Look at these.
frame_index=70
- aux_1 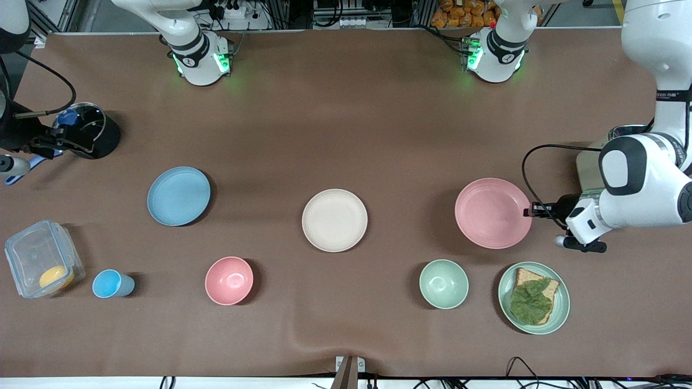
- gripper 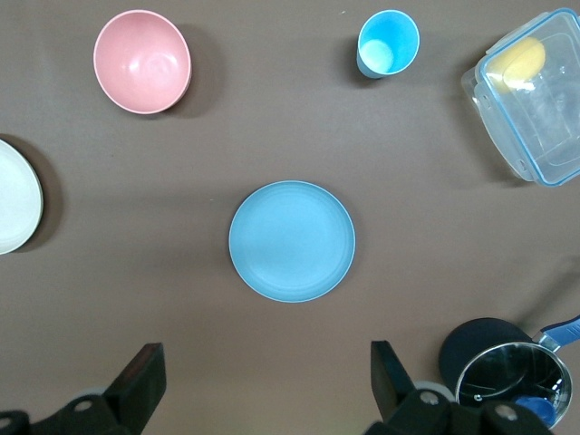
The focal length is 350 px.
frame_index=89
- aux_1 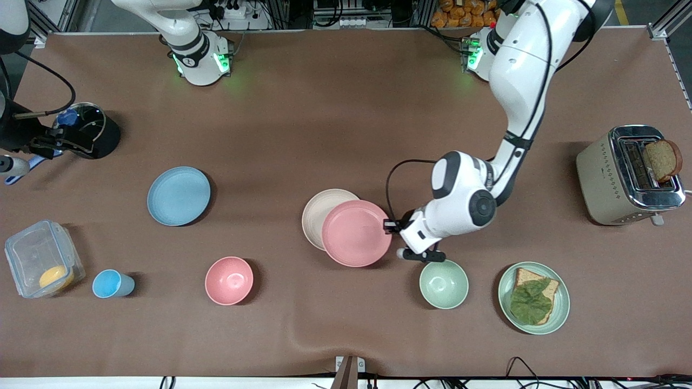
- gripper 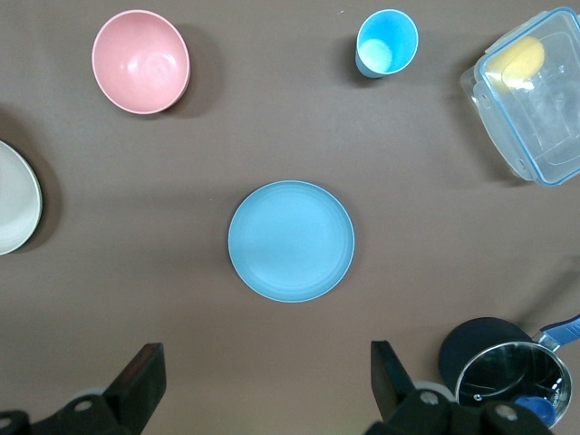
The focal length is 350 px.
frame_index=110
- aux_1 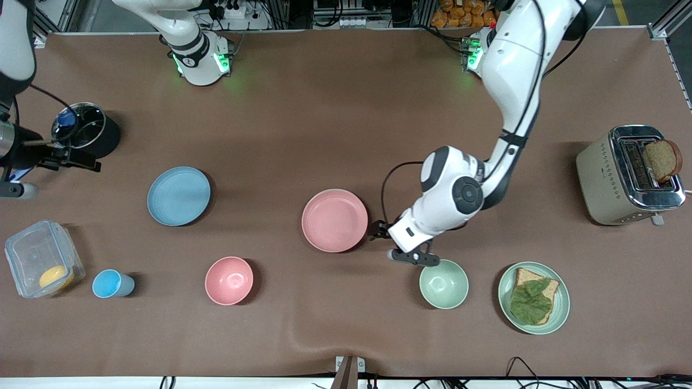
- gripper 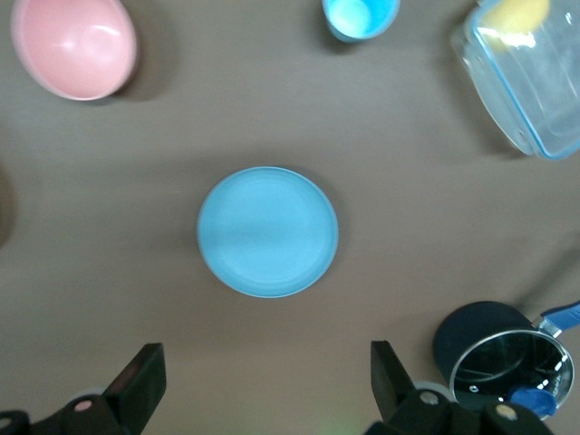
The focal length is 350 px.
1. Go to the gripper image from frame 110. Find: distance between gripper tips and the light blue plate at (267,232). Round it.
Approximately 0.36 meters
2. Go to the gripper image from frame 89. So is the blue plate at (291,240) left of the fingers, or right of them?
Right
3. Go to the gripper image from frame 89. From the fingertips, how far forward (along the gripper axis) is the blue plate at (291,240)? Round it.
Approximately 0.41 meters
